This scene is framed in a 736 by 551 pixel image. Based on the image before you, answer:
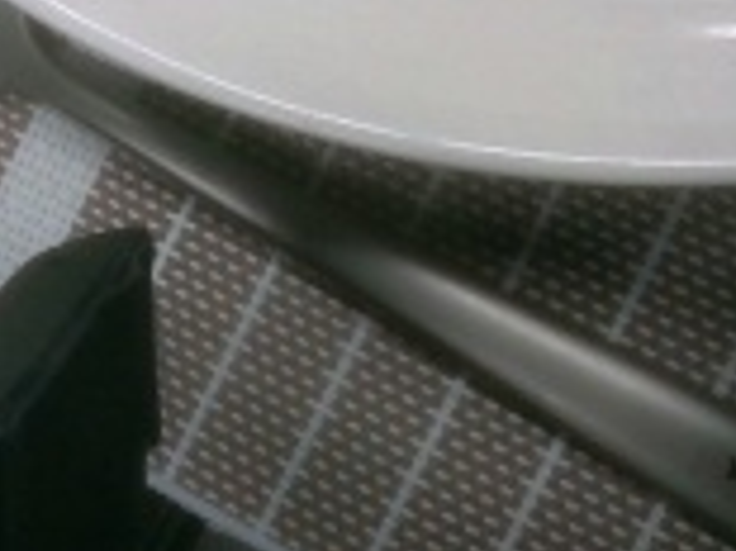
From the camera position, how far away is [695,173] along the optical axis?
0.260 ft

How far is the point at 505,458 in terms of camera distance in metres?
0.115

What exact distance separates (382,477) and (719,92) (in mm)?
58

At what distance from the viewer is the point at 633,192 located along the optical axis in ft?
0.371

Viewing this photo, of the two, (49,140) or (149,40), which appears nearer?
(149,40)

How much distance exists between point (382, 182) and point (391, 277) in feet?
0.037

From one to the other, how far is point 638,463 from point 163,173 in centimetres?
6.2

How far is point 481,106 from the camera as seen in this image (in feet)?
0.271

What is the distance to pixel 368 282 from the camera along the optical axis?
0.116 metres

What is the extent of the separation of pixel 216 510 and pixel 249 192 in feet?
0.122

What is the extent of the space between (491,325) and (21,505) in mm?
59

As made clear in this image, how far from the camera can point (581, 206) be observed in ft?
0.374

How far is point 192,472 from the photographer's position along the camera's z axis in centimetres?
12.1

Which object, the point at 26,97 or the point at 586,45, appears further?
the point at 26,97

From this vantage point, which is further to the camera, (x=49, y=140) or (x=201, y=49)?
(x=49, y=140)

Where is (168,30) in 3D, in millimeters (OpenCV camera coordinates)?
(-17, -21, 87)

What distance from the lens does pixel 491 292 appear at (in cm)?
11.3

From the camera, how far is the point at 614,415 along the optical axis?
110 mm

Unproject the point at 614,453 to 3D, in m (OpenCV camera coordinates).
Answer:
(0.026, 0.019, 0.111)

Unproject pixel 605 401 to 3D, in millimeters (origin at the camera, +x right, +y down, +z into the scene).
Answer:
(25, 13, 110)
